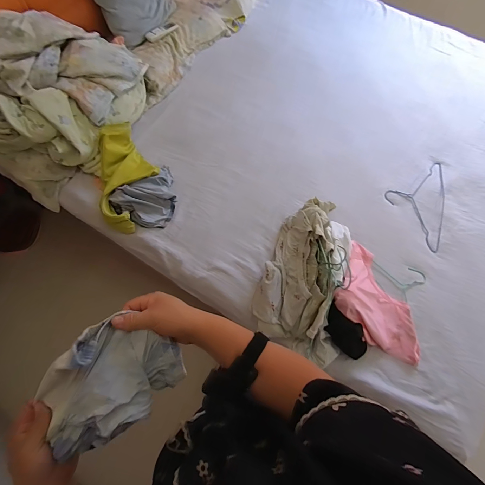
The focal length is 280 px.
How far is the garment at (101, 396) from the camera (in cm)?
37.4
